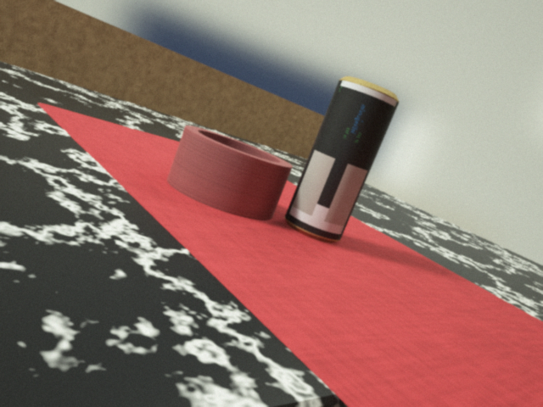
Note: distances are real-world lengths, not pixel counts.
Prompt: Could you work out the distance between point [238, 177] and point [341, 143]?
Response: 9 cm

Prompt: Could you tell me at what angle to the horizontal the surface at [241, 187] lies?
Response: 90°

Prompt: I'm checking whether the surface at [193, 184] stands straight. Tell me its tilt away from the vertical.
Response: 0°

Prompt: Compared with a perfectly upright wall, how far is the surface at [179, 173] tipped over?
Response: 0°

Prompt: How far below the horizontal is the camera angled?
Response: 10°

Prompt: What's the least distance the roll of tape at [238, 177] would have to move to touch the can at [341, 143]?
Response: 1 cm

